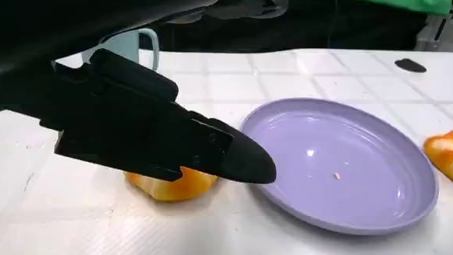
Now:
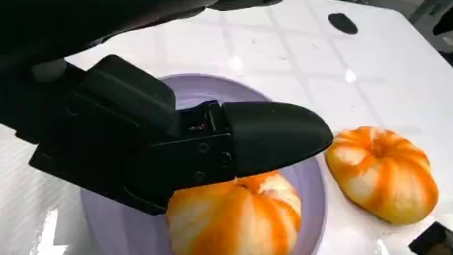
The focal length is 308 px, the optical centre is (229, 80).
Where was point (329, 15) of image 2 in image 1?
[396, 62]
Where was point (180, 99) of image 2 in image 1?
[291, 116]
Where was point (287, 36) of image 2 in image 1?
[363, 77]
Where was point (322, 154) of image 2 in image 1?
[421, 152]
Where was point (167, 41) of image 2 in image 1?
[268, 87]
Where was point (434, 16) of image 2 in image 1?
out of view
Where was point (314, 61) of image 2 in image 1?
[392, 92]
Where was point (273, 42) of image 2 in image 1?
[352, 82]
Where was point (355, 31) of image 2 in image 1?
[424, 70]
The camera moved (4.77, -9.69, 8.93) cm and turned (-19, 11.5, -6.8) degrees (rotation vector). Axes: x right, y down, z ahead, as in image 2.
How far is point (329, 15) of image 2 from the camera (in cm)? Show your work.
In image 1: (396, 62)
Lens distortion: small
Corrected for the turn = (396, 62) rotated by (19, -11.5, 6.8) degrees = (337, -24)
Shift in y = -24 - 15 = -39 px
Pixels from centre = -24 - 80 = -104 px
Depth = (focal length * move down - pixels from centre * move ahead) / shift = (308 * (-9.69) - (-104) * 8.93) / (-39) = (-2984.52 - (-928.72)) / (-39) = -2055.8 / (-39) = 52.7 cm
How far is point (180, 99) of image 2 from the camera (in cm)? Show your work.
In image 1: (291, 116)
Lens distortion: small
Corrected for the turn = (291, 116) rotated by (19, -11.5, 6.8) degrees = (230, 16)
Shift in y = 16 - 99 = -83 px
Pixels from centre = 16 - 80 = -64 px
Depth = (focal length * move down - pixels from centre * move ahead) / shift = (308 * (-9.69) - (-64) * 8.93) / (-83) = (-2984.52 - (-571.52)) / (-83) = -2413 / (-83) = 29.1 cm
